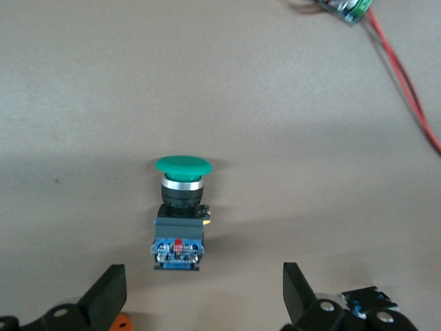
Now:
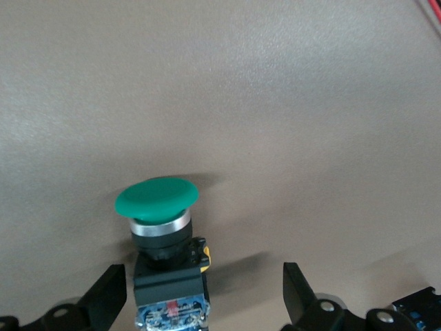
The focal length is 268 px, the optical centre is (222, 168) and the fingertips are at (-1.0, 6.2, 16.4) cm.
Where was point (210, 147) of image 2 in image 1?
[226, 141]
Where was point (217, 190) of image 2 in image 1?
[225, 174]
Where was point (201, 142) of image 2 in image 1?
[220, 137]
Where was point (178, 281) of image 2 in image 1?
[186, 226]
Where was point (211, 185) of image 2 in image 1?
[221, 169]
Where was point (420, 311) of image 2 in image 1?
[361, 300]
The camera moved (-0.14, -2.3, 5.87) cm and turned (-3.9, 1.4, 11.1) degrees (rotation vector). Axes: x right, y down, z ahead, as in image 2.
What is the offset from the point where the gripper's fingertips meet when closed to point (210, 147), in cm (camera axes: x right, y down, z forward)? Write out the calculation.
Same point in image 1: (226, 141)
Lens distortion: small
Without the rotation = (226, 141) rotated by (3.9, -1.4, -11.1) degrees = (212, 123)
Disparity in y = 123 - 147 = -24 px
Pixels from centre = 123 - 168 = -45 px
Depth = (focal length * move down - pixels from centre * move ahead) / disparity = (268 * (-2.3) - (-45) * 5.87) / (-24) = (-616.4 - (-264.15)) / (-24) = -352.25 / (-24) = 14.7 cm
Right of the camera = (x - centre x) * depth / focal length = (210 - 222) * 14.7 / 268 = -0.7 cm
Down from the camera = (y - centre y) * depth / focal length = (147 - 168) * 14.7 / 268 = -1.2 cm
From the fingertips = (right, down, depth) - fingertips = (-0.7, -1.2, 14.7) - (-1.0, 6.2, 16.4) = (0.3, -7.4, -1.7) cm
Between the fingers? no
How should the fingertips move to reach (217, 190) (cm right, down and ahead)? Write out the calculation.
Same point in image 1: (225, 174)
Lens distortion: small
Without the rotation = (225, 174) rotated by (3.9, -1.4, -11.1) degrees = (218, 156)
Disparity in y = 156 - 190 = -34 px
Pixels from centre = 156 - 168 = -12 px
Depth = (focal length * move down - pixels from centre * move ahead) / disparity = (268 * (-2.3) - (-12) * 5.87) / (-34) = (-616.4 - (-70.44)) / (-34) = -545.96 / (-34) = 16.1 cm
Right of the camera = (x - centre x) * depth / focal length = (217 - 222) * 16.1 / 268 = -0.3 cm
Down from the camera = (y - centre y) * depth / focal length = (190 - 168) * 16.1 / 268 = 1.3 cm
From the fingertips = (right, down, depth) - fingertips = (-0.3, 1.3, 16.1) - (-1.0, 6.2, 16.4) = (0.7, -4.9, -0.3) cm
Between the fingers? no
